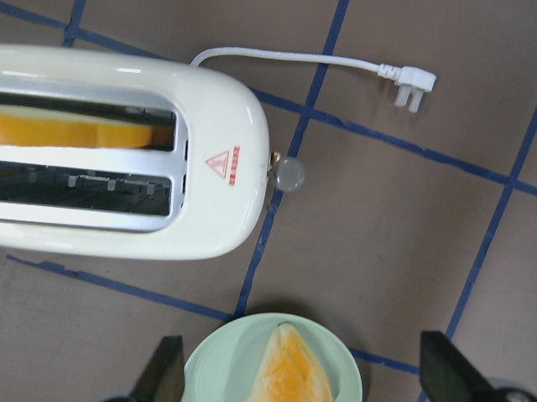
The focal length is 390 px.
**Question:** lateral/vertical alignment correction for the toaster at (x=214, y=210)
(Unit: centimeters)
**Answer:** Left 4.8 centimeters, up 4.5 centimeters.

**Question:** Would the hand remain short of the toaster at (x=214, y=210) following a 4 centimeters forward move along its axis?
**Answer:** Yes.

